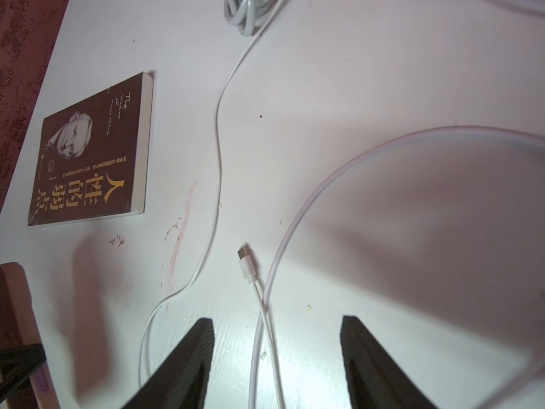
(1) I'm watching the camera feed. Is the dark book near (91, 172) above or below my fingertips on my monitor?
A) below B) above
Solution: B
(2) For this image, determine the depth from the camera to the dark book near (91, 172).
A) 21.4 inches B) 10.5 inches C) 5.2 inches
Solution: B
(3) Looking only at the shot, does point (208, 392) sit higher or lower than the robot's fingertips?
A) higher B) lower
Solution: B
